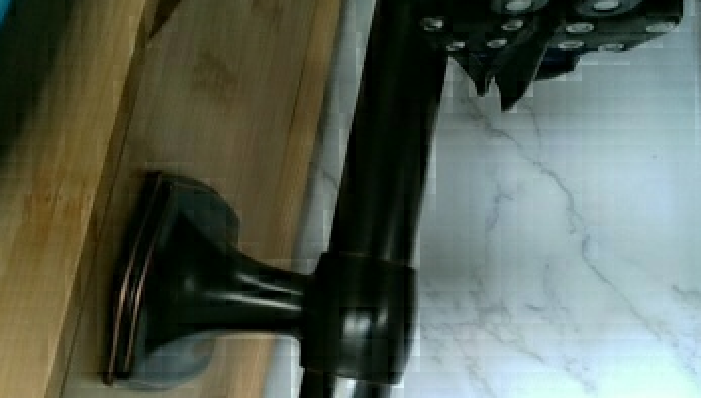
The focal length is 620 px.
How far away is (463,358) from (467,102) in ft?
0.306

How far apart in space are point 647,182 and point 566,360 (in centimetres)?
6.8

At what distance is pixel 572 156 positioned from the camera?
8.76 inches

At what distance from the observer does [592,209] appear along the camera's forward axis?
21.9cm

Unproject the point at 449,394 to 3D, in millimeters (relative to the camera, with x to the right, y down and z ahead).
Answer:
(35, 69, 218)

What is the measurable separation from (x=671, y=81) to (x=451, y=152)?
0.267 ft

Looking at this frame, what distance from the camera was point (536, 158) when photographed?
0.735 ft

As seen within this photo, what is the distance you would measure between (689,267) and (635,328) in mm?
28

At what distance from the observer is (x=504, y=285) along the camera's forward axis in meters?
0.220

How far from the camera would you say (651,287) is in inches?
8.31

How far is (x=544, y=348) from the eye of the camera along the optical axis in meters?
0.215

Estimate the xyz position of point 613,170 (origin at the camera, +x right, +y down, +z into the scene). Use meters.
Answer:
(0.093, -0.010, 0.219)

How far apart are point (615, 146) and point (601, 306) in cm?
5.7

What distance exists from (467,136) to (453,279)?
0.053 m

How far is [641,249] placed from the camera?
0.214m

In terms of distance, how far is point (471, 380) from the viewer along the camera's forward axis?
21.8cm

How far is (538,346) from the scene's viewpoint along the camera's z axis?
21.5 cm

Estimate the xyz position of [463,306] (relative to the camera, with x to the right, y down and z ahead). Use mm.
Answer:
(41, 38, 222)
